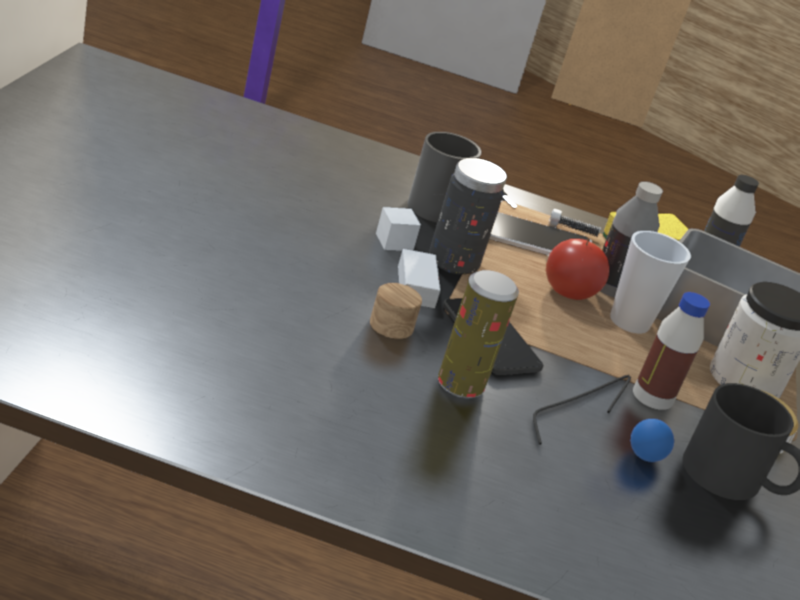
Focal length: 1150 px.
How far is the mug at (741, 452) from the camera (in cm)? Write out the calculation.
Real size ≈ 12.1 cm
Endpoints: (741, 384), (741, 499)
Size in pixels = 499 - 384 = 115 px
Depth = focal length * real size / size in pixels = 1150 * 12.1 / 115 = 121.0 cm
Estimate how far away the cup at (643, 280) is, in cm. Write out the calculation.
Real size ≈ 12.7 cm
Endpoints: (620, 327), (666, 235)
Size in pixels = sqrt((666 - 620)^2 + (327 - 235)^2) = 103 px
Depth = focal length * real size / size in pixels = 1150 * 12.7 / 103 = 141.8 cm
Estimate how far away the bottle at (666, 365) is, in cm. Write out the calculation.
Real size ≈ 14.0 cm
Endpoints: (649, 406), (698, 294)
Size in pixels = sqrt((698 - 649)^2 + (406 - 294)^2) = 122 px
Depth = focal length * real size / size in pixels = 1150 * 14.0 / 122 = 132.0 cm
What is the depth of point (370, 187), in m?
1.590
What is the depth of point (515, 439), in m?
1.191
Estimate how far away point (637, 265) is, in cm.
138.1
